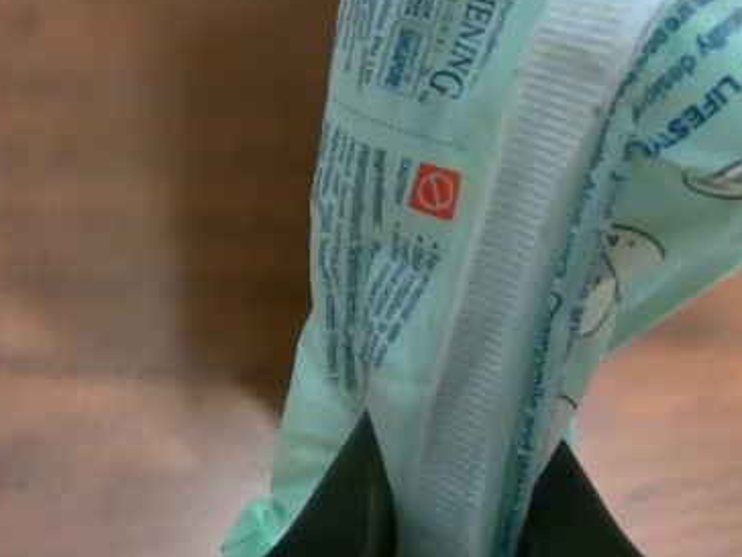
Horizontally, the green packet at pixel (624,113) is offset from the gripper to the right.
